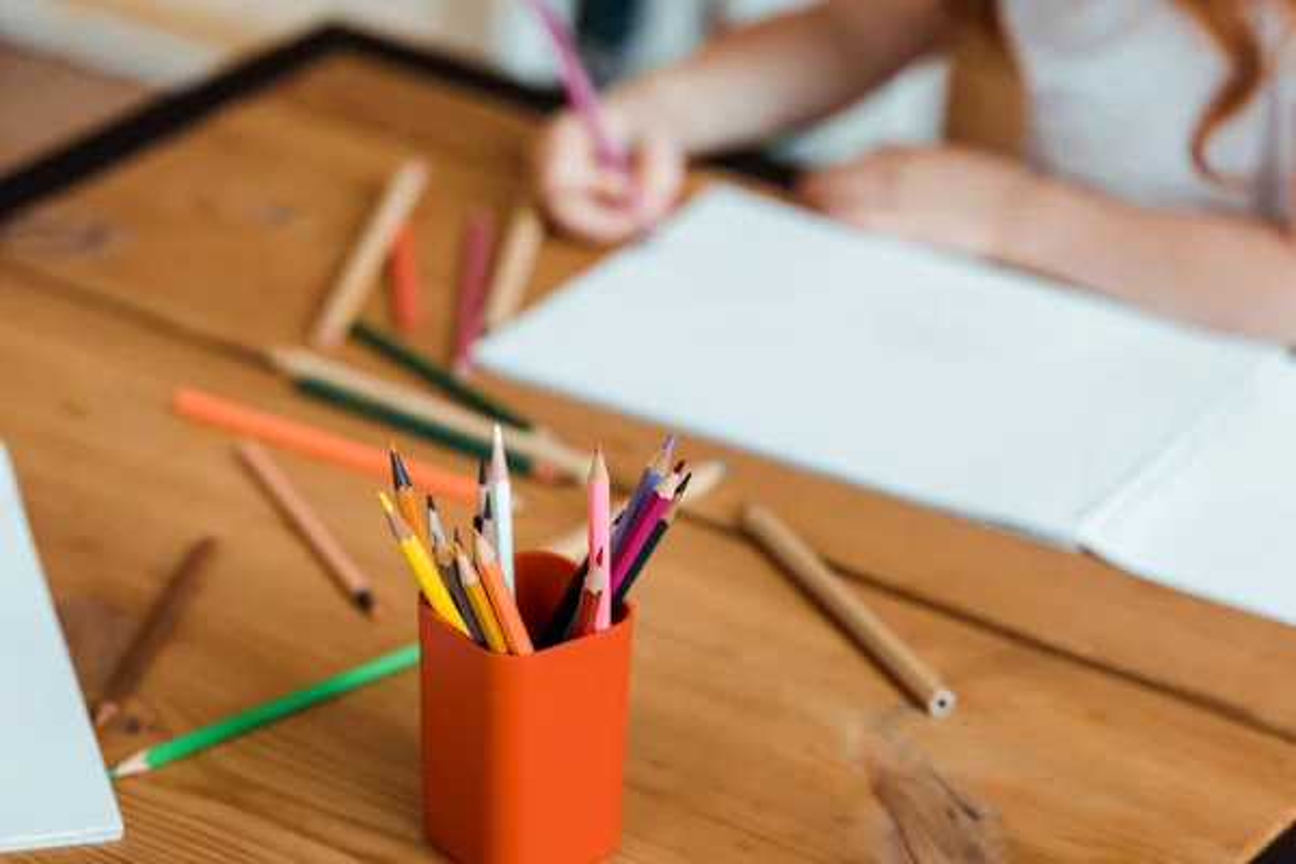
In reality, the dark green pencil near (415,424) is 6mm wide.
End to end, the notebook page near (873,361) spans about 293mm.
The green pencil near (268,711) is approximately 6mm in width.
